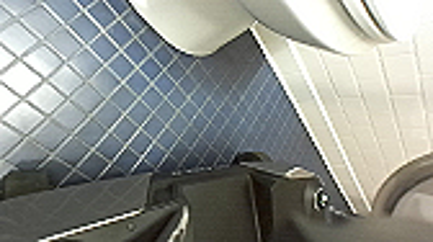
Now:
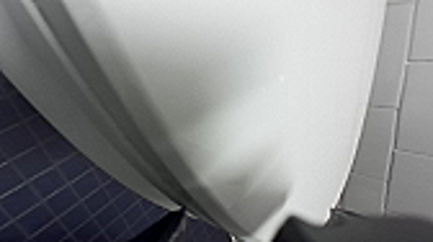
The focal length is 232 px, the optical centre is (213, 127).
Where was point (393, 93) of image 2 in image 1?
out of view
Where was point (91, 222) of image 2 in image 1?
[219, 137]
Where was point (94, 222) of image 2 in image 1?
[221, 137]
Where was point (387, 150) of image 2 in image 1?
out of view
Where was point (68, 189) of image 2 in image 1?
[200, 114]
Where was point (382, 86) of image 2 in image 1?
out of view
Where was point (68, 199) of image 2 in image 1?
[202, 121]
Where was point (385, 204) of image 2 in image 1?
out of view
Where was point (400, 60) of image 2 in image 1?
out of view
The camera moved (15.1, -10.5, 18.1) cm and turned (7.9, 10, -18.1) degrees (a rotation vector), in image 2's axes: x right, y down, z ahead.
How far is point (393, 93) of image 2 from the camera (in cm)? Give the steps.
In image 1: out of view, so can't triangulate
Estimated depth ≈ 36.9 cm
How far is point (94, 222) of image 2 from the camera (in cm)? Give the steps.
In image 1: (221, 137)
Lens distortion: small
Corrected for the turn = (221, 137) rotated by (-7.9, -10, 18.1) degrees = (172, 165)
Shift in x = 172 - 94 = 78 px
Pixels from centre = 172 - 213 = -41 px
Depth = (focal length * move right - pixels from centre * move ahead) / shift = (232 * 15.1 - (-41) * 18.1) / 78 = (3503.2 - (-742.1)) / 78 = 4245.3 / 78 = 54.4 cm
